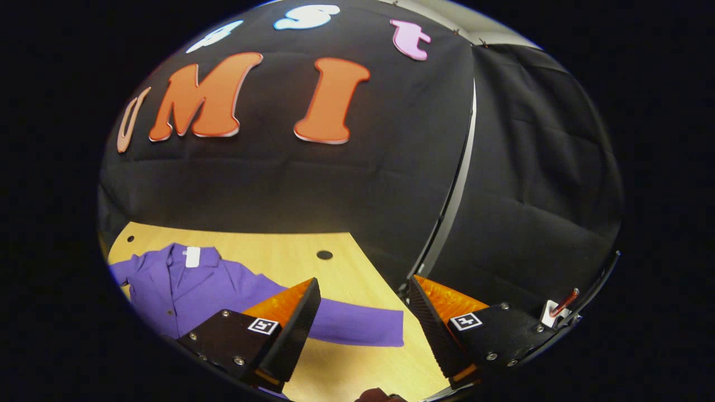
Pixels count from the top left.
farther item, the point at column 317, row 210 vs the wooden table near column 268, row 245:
The point at column 317, row 210.
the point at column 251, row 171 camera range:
38cm.
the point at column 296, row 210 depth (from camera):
50cm.
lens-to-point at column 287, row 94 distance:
30cm.
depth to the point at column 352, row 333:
20cm.
